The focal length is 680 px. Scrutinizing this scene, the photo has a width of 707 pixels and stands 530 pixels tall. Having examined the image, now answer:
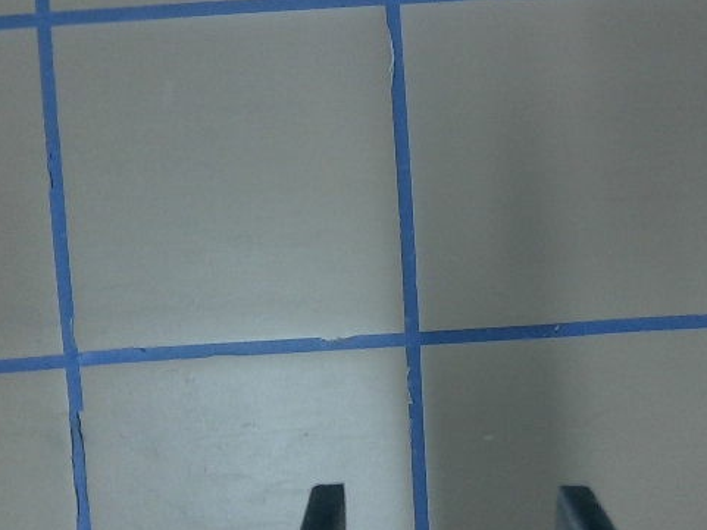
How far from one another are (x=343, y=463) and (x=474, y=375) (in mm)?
112

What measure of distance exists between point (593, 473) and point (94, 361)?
0.36 metres

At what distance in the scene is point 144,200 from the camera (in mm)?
487

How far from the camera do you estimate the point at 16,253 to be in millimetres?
493

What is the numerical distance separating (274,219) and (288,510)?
0.21 meters

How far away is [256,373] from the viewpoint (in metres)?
0.48

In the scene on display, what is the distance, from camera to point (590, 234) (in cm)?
46.7

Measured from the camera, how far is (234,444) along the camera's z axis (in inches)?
19.19

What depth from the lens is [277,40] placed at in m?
0.48

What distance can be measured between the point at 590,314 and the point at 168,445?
0.31 m

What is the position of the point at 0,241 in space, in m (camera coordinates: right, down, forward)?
(-0.247, -0.016, 0.494)

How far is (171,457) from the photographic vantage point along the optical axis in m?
0.49

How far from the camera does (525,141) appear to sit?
18.43 inches

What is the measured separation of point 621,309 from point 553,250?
63 mm

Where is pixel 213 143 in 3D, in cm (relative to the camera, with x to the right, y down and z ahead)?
(-9.7, -8.5, 48.2)

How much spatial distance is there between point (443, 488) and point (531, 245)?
0.18 m

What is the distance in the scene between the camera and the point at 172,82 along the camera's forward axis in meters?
0.48

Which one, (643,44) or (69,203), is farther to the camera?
(69,203)

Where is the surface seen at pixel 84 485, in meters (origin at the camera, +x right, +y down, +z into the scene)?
(-0.191, 0.157, 0.495)
